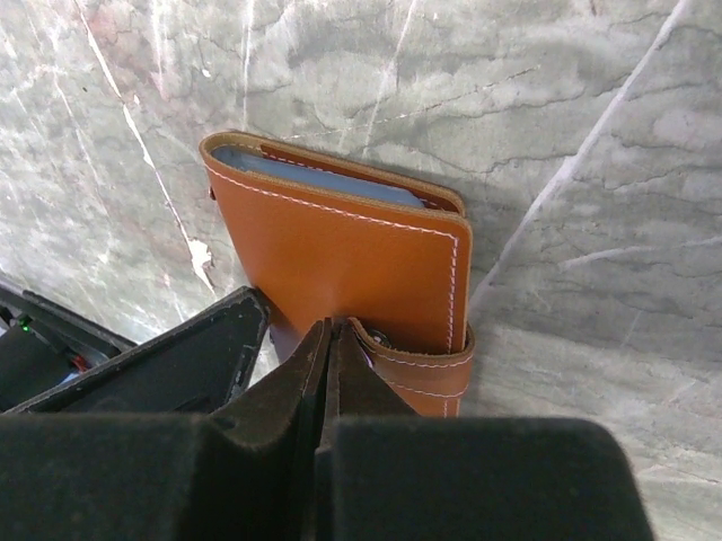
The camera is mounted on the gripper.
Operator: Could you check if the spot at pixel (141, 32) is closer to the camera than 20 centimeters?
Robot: Yes.
